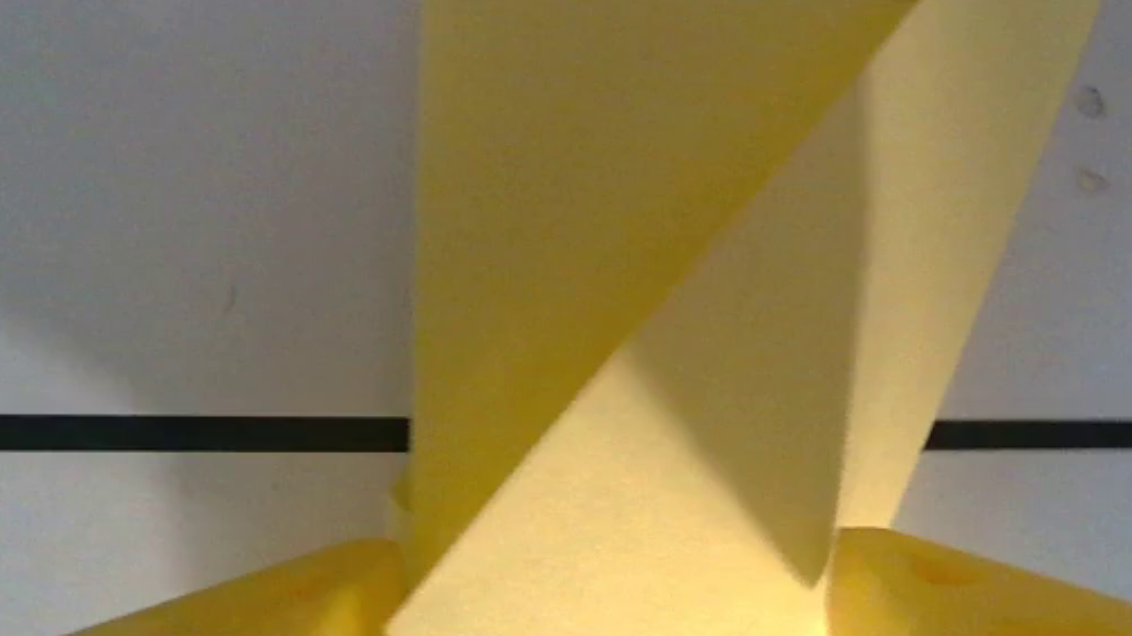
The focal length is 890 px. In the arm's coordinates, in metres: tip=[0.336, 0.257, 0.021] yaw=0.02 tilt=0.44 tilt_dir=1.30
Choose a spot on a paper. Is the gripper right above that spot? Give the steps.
Paper: pixel (716, 209)
Where the gripper would land: (612, 584)
Offset right in the picture ≈ 0.012 m
Offset up in the picture ≈ 0.040 m
Picture right, in the arm's axes = (cos(yaw), sin(yaw)) = (cos(0.02), sin(0.02)) = (1.000, 0.020)
Picture up, in the arm's axes = (-sin(yaw), cos(yaw)) = (-0.020, 1.000)
Move = offset right × picture right + offset up × picture up = 0.012 × (1.000, 0.020) + 0.040 × (-0.020, 1.000) = (0.011, 0.040) m
New position = tip + move = (0.336, 0.257) + (0.011, 0.040) = (0.347, 0.297) m
Length of the move = √(0.011² + 0.040²) = 0.041 m
Lined up (within 0.02 m)? 0.041 ≥ 0.02, so no
